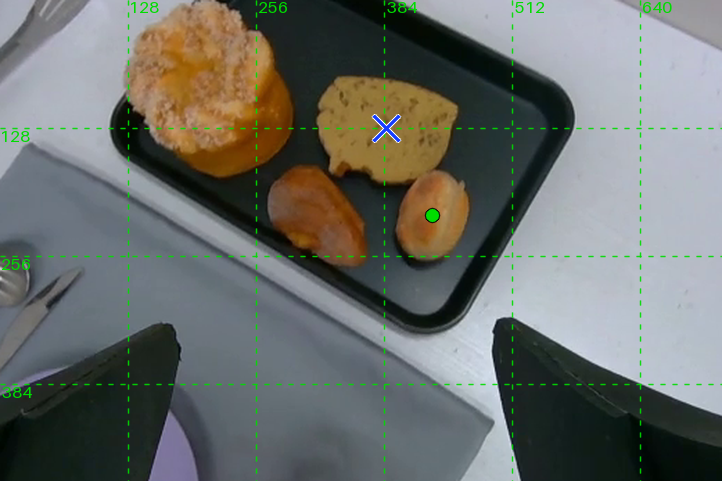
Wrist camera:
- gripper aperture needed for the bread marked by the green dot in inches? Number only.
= 2.0
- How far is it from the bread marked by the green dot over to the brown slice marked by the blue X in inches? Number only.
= 3.8
